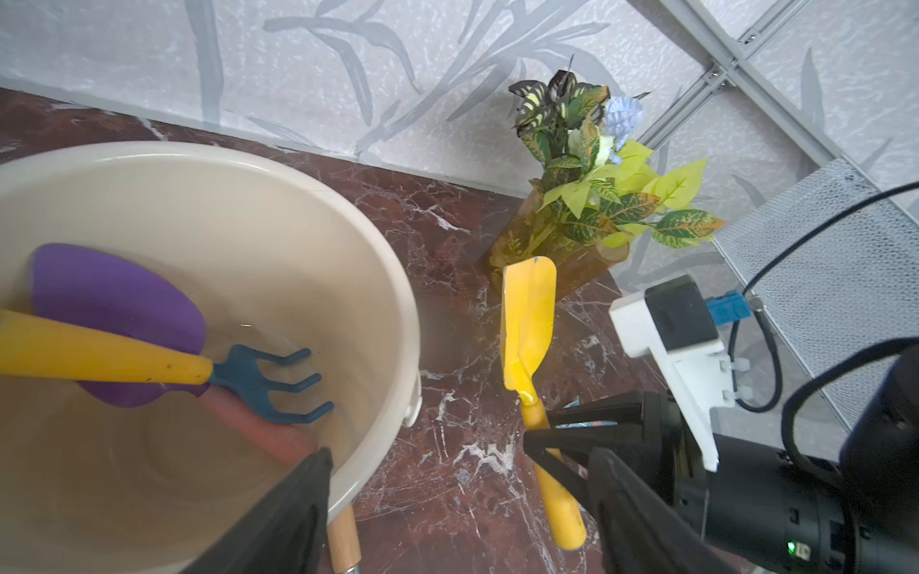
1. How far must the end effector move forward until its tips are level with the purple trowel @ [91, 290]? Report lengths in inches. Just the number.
3.8
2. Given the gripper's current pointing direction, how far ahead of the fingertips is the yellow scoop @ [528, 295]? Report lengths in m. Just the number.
0.144
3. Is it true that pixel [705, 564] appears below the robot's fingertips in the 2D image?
Yes
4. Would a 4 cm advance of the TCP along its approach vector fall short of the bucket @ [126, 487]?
Yes
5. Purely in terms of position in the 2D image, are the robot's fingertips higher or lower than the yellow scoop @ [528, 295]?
Lower
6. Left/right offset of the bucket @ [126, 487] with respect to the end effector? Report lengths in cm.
left: 23.1
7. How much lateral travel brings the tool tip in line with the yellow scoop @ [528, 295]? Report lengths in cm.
right: 5.2
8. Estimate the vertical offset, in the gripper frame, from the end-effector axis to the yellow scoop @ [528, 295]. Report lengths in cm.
down: 2.4
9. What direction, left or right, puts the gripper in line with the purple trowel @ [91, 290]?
left
